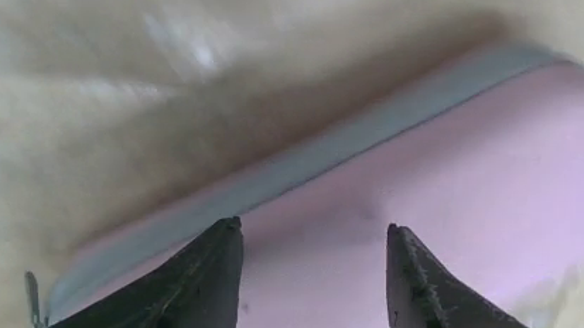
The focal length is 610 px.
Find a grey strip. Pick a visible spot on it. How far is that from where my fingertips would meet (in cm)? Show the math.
Where the fingertips would meet: pixel (314, 234), depth ≈ 14.8 cm
Grey strip: pixel (502, 64), depth ≈ 18.6 cm
Forward = object depth − fingertip depth = 18.6 − 14.8 = 3.8 cm
Right of the fingertips ≈ 5.6 cm
Down from the fingertips ≈ -4.6 cm
Total distance = √(forward² + right² + down²) = √(3.8² + 5.6² + (-4.6)²) = 8.2 cm
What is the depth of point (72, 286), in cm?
17.8
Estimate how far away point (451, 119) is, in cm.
17.2
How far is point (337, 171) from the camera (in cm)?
16.8
